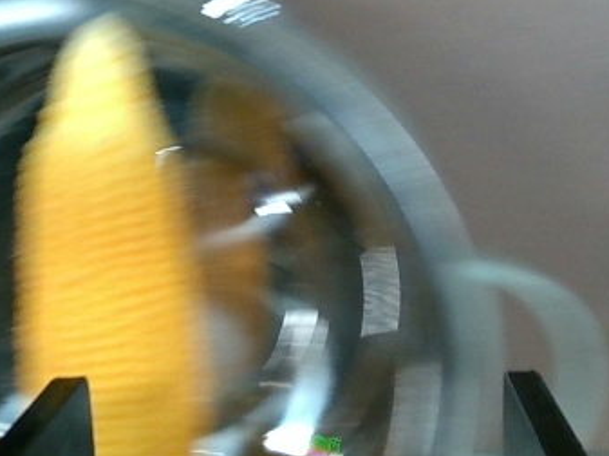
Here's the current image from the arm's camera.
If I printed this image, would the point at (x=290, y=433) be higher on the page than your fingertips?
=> no
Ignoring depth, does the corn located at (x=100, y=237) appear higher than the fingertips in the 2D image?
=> yes
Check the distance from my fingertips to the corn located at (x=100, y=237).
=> 7.3 centimetres
